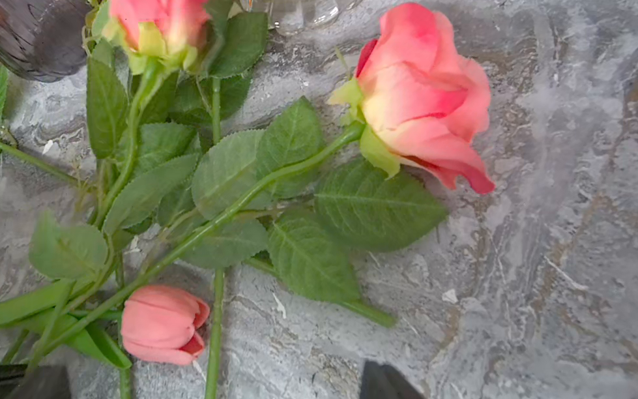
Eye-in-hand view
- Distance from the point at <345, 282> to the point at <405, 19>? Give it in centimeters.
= 12.0
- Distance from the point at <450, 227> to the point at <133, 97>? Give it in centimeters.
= 19.2
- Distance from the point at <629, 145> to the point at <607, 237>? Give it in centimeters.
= 4.2
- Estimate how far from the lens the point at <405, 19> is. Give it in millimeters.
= 204
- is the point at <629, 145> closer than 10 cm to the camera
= No
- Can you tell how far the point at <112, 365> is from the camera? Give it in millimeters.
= 240
